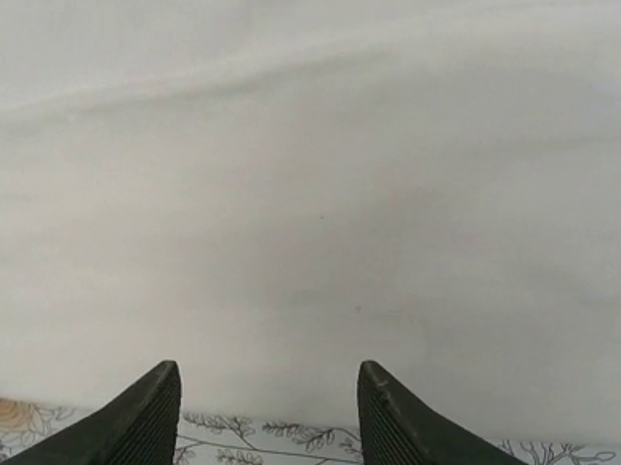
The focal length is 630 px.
The cloth at (x=269, y=149) — depth? Round it. Write numbers in words.
nineteen centimetres

